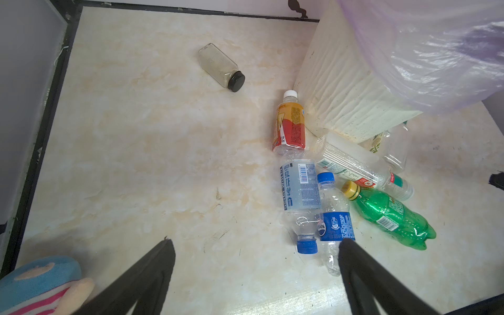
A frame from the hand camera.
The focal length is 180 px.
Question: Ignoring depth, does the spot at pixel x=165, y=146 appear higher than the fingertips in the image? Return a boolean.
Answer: true

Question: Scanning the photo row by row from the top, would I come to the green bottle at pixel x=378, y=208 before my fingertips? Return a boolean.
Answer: true

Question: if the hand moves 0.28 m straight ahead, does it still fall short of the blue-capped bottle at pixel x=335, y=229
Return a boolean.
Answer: false

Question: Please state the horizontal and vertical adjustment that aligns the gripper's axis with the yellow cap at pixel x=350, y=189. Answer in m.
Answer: right by 0.176 m and down by 0.113 m

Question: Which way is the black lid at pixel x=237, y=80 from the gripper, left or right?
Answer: left

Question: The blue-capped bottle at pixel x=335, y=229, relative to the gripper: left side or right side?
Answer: right

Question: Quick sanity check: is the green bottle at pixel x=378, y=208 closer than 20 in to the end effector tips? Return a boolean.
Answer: true

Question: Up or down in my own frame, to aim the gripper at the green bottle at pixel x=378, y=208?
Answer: down

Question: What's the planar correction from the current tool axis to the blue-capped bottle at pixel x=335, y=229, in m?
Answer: right by 0.130 m and down by 0.142 m

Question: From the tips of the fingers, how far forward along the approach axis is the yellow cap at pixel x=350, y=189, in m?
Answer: 0.193 m

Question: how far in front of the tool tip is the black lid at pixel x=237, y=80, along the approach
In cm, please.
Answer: 33.4 cm

